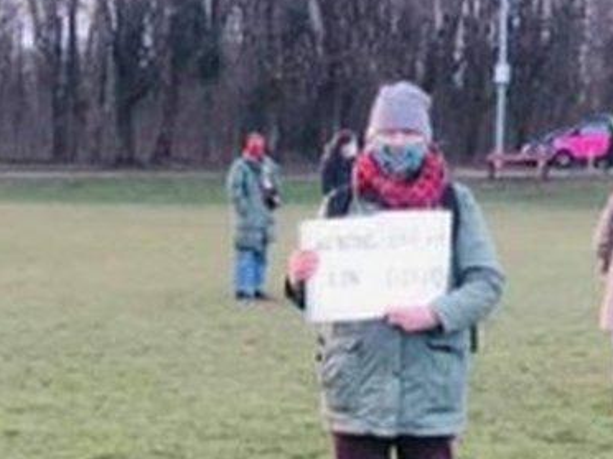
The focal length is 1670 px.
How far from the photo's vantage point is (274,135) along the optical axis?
62695mm

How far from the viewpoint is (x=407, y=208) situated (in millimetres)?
6027

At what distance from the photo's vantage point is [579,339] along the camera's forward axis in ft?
52.0

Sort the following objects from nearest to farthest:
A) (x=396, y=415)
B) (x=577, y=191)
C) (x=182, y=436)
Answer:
1. (x=396, y=415)
2. (x=182, y=436)
3. (x=577, y=191)

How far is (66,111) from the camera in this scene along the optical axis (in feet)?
200

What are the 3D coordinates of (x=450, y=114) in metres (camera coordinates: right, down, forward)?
(5.40, -4.33, 63.80)

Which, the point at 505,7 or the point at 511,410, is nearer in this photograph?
the point at 511,410

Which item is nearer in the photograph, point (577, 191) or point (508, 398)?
point (508, 398)

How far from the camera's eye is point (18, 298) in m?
19.5

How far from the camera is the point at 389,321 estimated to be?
19.4 ft

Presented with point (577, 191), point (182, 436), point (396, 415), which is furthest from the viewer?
point (577, 191)

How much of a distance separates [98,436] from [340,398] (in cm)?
470

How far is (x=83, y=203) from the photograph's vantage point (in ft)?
143

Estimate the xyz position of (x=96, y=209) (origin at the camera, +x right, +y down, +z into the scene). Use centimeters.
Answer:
(-513, -49, 4067)

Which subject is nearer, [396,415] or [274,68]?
[396,415]

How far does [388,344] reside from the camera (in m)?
5.97

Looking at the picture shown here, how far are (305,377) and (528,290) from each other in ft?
26.8

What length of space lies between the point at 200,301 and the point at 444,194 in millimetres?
13247

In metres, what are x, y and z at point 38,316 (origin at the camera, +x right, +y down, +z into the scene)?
(-2.82, 0.92, 17.47)

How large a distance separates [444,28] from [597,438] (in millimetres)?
51625

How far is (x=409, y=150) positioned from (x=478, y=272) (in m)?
0.51

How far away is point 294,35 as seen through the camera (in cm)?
6182

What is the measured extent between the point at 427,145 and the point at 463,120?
58171mm
